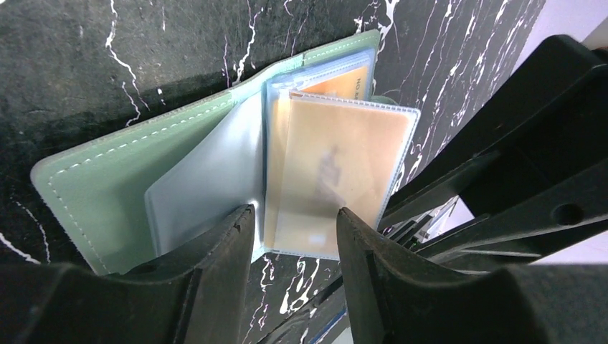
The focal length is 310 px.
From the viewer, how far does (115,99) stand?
3.40 inches

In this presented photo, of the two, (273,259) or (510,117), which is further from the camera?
(273,259)

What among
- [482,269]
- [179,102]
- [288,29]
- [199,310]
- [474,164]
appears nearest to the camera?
[199,310]

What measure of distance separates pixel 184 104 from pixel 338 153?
2.52 inches

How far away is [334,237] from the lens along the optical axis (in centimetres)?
16.0

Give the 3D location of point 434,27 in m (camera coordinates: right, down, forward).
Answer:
(0.097, -0.106, 0.220)

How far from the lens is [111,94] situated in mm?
85

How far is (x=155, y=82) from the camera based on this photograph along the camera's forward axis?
9.3 centimetres

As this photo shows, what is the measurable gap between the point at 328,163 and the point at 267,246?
2.39 inches

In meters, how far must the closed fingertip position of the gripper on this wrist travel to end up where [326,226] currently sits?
0.019

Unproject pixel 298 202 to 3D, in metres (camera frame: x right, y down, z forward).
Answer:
(0.000, 0.013, 0.148)

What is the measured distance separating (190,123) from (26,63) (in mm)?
43

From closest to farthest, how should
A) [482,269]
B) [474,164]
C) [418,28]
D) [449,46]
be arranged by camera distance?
[474,164]
[482,269]
[418,28]
[449,46]

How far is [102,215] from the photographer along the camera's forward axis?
9.4cm

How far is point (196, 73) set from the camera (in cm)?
10.1

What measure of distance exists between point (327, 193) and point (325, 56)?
0.063 metres

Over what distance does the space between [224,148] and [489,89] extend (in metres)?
0.477

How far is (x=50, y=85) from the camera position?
0.244 feet

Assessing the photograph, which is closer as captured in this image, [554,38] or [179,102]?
[179,102]

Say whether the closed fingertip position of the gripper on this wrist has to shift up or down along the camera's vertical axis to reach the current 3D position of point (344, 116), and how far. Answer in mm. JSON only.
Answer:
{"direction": "up", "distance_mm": 41}

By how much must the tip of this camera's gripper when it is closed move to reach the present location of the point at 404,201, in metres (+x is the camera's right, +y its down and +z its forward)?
(0.055, -0.005, 0.004)

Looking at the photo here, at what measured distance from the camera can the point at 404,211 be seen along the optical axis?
0.160 meters

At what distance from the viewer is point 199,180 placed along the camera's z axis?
11.5 centimetres

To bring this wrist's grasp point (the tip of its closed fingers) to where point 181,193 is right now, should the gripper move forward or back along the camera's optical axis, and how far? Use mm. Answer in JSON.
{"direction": "back", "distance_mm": 38}

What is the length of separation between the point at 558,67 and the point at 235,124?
0.130 metres

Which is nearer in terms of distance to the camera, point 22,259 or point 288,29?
point 22,259

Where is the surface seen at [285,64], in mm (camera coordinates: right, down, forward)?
(-5, -45, 126)
